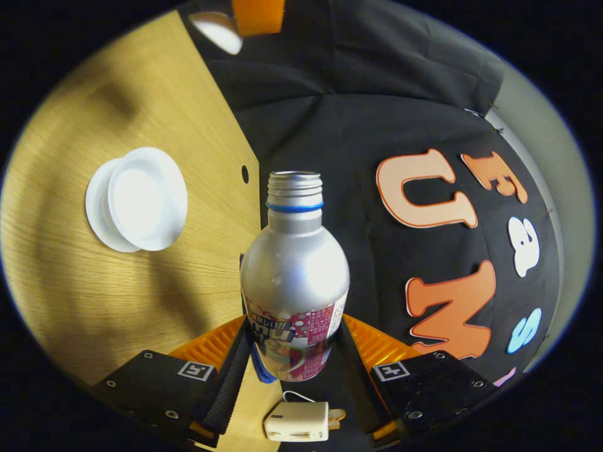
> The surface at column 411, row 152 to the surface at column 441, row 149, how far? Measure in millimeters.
roughly 128 millimeters
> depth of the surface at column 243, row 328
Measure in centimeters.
Approximately 11.2 centimeters.
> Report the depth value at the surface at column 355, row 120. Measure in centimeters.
Roughly 50.1 centimeters.
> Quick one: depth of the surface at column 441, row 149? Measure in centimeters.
47.3 centimeters or so.
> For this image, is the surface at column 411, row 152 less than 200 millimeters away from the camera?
No.
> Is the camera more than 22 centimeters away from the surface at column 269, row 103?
Yes.
